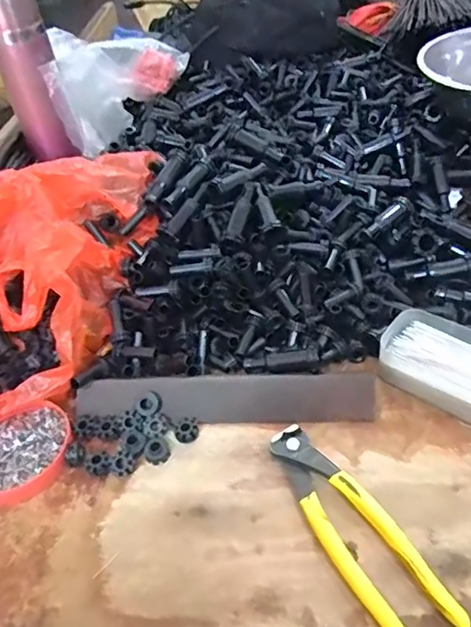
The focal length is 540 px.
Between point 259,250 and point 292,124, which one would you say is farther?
point 292,124

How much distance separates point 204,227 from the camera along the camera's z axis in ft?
1.652

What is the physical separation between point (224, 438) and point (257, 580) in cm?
11.0

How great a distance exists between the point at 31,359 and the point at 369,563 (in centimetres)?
31.5

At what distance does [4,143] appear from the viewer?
69.2 cm

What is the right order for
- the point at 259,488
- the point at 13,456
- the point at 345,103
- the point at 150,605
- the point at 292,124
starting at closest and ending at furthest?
1. the point at 150,605
2. the point at 259,488
3. the point at 13,456
4. the point at 292,124
5. the point at 345,103

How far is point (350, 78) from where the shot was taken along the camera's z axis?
717 mm

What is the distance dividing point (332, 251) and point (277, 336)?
0.096 m

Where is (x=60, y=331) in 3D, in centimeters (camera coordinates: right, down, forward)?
(-13.8, 1.4, 43.5)

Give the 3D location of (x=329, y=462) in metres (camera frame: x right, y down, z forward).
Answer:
(0.069, 0.109, 0.389)

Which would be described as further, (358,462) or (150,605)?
(358,462)

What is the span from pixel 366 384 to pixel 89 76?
1.527 feet

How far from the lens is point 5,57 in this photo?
622 millimetres

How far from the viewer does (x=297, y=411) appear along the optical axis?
43.4cm

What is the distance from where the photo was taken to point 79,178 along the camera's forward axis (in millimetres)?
514

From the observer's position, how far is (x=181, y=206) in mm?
496

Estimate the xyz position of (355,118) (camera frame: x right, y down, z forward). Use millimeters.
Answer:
(154, -250, 672)

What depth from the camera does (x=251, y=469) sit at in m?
0.405

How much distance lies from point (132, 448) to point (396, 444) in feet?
0.661

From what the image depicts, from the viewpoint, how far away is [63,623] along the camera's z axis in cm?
34.5

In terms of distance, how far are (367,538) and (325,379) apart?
12.3 cm

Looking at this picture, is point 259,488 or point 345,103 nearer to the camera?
point 259,488

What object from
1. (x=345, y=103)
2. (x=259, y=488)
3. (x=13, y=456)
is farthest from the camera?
(x=345, y=103)
